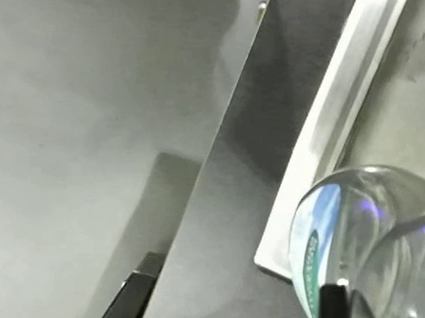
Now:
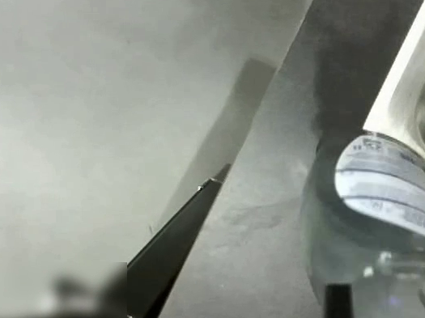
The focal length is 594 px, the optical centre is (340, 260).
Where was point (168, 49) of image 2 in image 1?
[81, 151]
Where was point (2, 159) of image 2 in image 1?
out of view
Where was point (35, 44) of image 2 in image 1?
out of view
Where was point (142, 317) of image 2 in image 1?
out of view
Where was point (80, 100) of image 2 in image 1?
out of view
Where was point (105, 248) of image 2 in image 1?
out of view
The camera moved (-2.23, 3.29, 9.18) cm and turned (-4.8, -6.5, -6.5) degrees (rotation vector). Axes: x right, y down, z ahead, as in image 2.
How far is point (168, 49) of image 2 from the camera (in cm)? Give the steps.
Same point in image 1: (81, 151)
Lens distortion: small
Without the rotation = (81, 151) rotated by (4.8, 6.5, 6.5) degrees = (169, 80)
Disparity in y = 80 − 49 = 31 px
Pixels from centre = 80 − 260 = -180 px
Depth = (focal length × move down − pixels from centre × move ahead) / disparity = (594 × 3.29 − (-180) × 9.18) / 31 = (1954.26 − (-1652.4)) / 31 = 3606.66 / 31 = 116.3 cm
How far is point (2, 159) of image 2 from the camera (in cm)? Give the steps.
Same point in image 1: out of view, so can't triangulate
Depth ≈ 121.7 cm
